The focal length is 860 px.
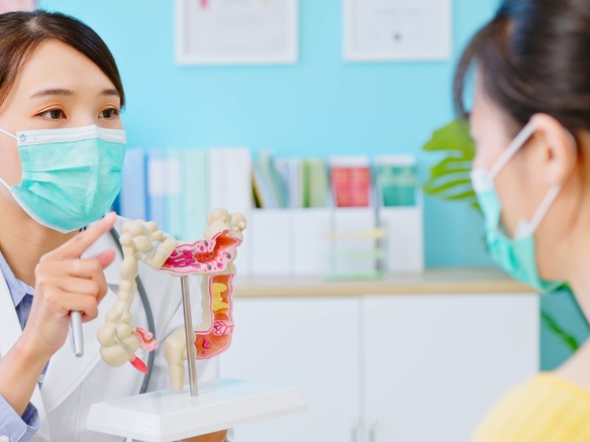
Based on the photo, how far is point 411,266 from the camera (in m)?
2.52

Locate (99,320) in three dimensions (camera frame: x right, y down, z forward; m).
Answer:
(-0.31, 0.16, 1.37)

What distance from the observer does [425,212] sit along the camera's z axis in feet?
8.98

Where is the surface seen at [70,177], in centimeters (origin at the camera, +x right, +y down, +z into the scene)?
(-35, -7, 133)

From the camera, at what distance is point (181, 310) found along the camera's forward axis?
4.61ft

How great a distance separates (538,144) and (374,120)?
1918 millimetres

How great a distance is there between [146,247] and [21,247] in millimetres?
431

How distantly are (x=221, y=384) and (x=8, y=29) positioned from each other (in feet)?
2.14

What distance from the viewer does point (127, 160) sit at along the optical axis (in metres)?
2.49

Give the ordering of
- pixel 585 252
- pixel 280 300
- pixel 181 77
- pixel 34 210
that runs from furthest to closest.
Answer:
pixel 181 77 → pixel 280 300 → pixel 34 210 → pixel 585 252

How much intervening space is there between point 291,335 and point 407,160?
693 millimetres

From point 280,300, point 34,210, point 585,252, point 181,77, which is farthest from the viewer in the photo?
point 181,77

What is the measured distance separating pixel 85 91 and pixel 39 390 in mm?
453

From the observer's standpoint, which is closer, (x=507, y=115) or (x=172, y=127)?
(x=507, y=115)

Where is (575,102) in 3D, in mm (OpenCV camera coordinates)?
(242, -103, 755)

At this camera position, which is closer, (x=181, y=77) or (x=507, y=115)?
(x=507, y=115)

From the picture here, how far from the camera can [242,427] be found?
2.27 meters

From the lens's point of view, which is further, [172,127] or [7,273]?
[172,127]

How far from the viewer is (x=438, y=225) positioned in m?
2.75

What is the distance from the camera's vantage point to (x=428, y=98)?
2.73m

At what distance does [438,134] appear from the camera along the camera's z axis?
2.38m

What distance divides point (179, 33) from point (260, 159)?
504 millimetres

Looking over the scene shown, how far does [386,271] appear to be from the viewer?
250 centimetres
